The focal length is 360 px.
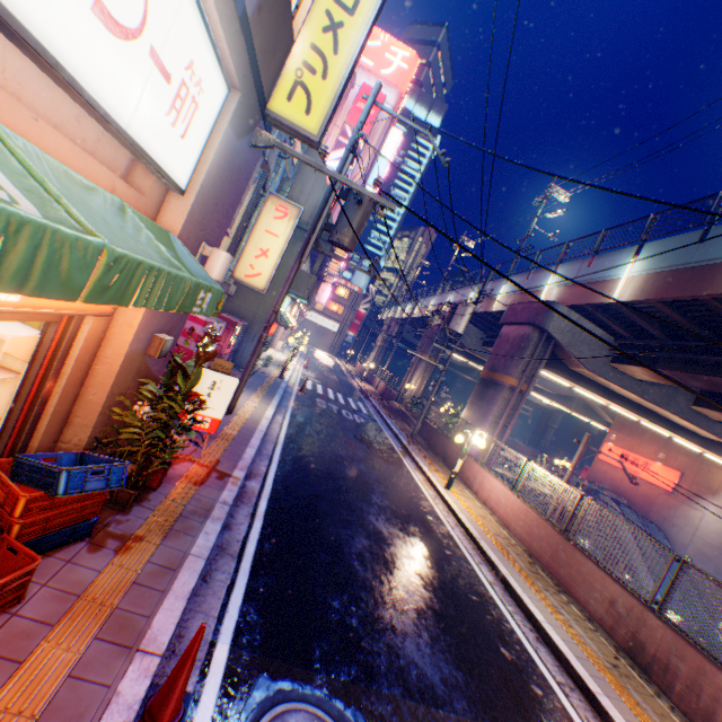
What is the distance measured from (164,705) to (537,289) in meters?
22.1

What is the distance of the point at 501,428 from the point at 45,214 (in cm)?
1920

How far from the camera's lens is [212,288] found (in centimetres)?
392

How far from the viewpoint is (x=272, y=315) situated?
10.1 m

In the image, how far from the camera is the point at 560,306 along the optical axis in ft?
57.2

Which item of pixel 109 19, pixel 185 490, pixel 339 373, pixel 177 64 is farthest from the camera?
pixel 339 373

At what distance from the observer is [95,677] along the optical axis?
2.89 metres

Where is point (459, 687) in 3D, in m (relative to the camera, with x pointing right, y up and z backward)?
(1.30, -4.30, -4.76)

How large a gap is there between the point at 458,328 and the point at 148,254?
679 inches

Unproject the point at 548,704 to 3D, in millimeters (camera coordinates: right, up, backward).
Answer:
(2705, -4947, -5199)

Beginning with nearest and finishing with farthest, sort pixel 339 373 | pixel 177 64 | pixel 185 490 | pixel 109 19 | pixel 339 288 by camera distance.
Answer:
pixel 109 19, pixel 177 64, pixel 185 490, pixel 339 373, pixel 339 288

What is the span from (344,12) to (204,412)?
684 centimetres

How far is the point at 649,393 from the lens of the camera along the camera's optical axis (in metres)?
18.5

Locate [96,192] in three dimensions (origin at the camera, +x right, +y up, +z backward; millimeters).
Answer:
(-1992, 1270, -2719)

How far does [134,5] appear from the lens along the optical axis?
2453 millimetres

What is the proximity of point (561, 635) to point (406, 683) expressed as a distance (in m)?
4.11

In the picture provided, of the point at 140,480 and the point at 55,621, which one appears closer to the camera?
the point at 55,621

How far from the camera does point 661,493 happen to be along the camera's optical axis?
84.1 feet

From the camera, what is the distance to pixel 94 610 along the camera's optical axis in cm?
338

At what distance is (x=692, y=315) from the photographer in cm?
1317

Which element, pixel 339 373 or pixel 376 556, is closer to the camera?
pixel 376 556

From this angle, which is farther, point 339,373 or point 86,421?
point 339,373

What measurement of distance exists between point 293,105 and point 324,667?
7.29 metres
